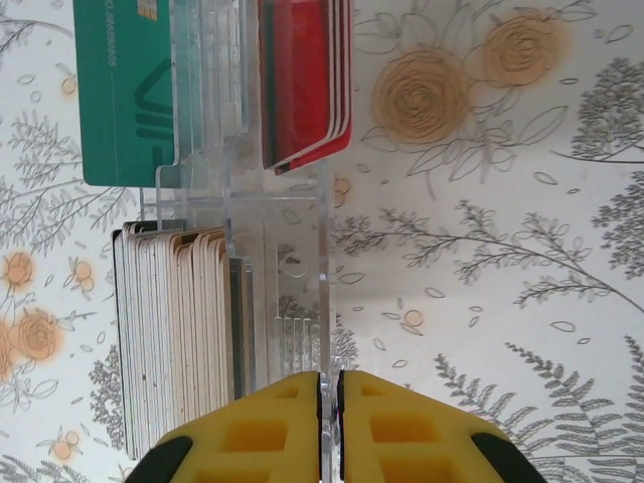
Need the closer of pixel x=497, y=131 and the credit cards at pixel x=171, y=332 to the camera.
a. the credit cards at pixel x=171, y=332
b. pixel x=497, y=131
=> a. the credit cards at pixel x=171, y=332
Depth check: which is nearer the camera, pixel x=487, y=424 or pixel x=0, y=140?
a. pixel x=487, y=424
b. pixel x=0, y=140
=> a. pixel x=487, y=424
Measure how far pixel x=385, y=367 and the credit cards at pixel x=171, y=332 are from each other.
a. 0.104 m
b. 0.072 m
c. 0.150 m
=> a. 0.104 m
